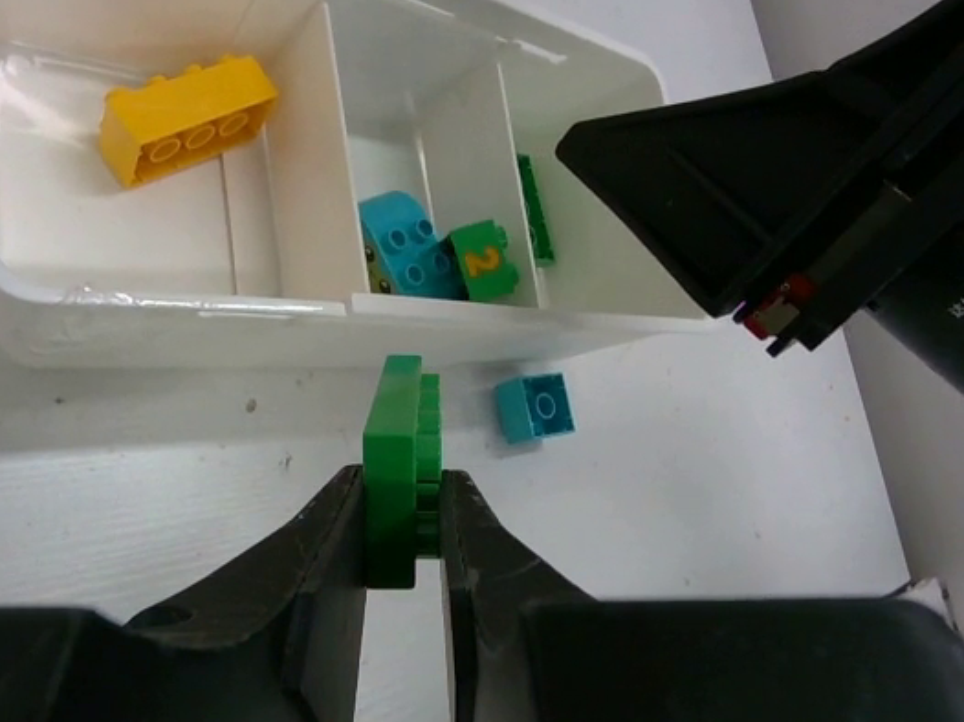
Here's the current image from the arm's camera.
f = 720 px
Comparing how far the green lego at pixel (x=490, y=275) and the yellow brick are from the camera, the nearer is the yellow brick.
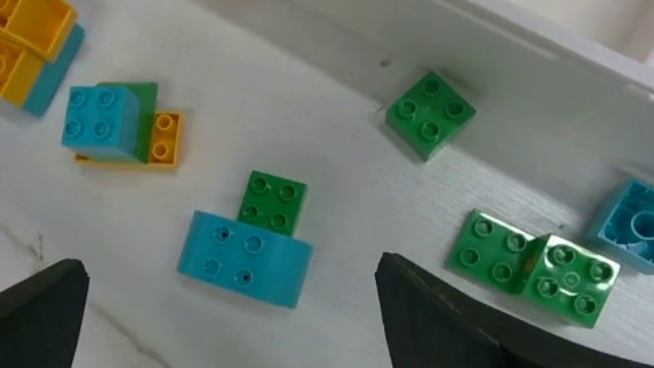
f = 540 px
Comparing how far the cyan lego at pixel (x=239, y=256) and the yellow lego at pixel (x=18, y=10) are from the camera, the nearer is the cyan lego.
